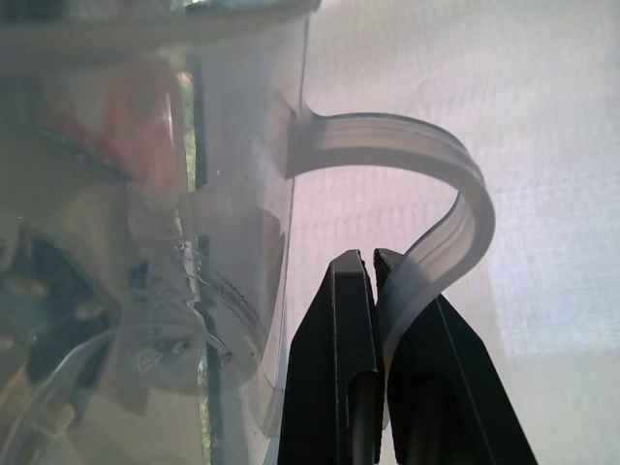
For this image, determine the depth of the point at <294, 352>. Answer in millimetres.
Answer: 66 millimetres.
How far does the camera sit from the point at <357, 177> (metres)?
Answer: 0.157 metres.
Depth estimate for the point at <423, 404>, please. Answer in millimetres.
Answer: 65 millimetres.
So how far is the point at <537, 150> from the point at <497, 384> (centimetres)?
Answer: 13.0 centimetres.
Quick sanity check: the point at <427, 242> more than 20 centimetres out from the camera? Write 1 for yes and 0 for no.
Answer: 0
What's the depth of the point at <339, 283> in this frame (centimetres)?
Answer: 7.7 centimetres.
